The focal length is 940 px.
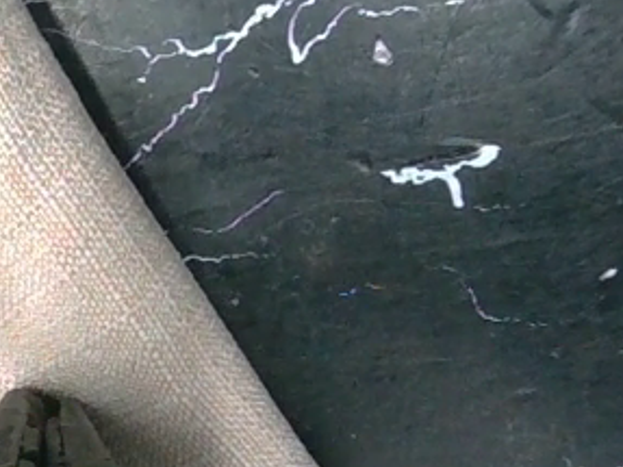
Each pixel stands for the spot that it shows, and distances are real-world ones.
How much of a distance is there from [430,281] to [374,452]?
3.0 centimetres

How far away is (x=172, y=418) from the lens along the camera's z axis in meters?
0.139

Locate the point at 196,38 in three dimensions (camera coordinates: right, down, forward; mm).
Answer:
(-17, -28, 138)

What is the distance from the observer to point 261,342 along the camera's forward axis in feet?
0.494

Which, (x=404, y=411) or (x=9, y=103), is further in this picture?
(x=404, y=411)

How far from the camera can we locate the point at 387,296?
151 mm

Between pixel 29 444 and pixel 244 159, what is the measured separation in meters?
0.054

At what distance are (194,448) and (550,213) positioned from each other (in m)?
0.062

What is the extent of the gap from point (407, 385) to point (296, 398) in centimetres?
1.7

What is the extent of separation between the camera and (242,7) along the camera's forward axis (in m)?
0.138

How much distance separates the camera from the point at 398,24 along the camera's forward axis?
0.142m

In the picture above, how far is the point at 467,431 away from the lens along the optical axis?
0.158 m

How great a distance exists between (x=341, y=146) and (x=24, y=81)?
4.7 cm

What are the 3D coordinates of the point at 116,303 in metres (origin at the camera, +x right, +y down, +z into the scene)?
(-0.028, 0.010, 0.133)

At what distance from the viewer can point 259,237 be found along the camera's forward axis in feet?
0.480

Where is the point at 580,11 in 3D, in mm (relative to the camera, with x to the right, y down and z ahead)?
(35, -30, 144)

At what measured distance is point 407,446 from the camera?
0.517 feet

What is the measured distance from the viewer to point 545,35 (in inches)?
5.69

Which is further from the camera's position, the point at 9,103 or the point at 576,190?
the point at 576,190

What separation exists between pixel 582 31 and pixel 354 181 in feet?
0.118

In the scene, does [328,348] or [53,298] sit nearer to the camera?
[53,298]
